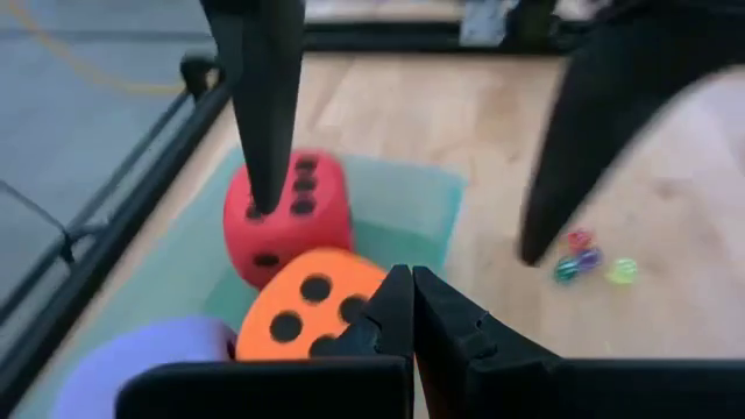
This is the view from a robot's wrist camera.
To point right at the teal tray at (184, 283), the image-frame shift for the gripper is down.
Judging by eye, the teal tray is 0.297 m from the camera.
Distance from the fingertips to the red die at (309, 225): 0.126 m.
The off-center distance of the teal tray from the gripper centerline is 0.162 m left.
